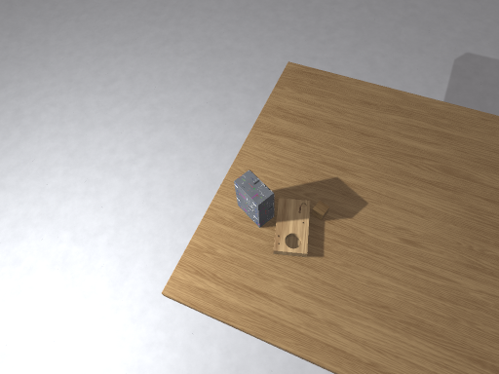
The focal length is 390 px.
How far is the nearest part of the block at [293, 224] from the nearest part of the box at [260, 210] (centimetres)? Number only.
0.8

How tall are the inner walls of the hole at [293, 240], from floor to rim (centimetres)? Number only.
2.1

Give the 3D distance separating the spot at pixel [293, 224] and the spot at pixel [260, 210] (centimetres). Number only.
11.5

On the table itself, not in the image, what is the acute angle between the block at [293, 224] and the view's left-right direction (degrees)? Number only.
83

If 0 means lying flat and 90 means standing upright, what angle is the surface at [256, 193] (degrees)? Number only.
0

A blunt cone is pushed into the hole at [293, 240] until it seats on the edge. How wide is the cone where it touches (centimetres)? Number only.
4.5

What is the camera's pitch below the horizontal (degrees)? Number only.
59

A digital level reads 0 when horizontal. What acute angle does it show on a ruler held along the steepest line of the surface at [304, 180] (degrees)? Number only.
0

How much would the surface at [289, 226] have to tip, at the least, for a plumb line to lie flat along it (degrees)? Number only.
90

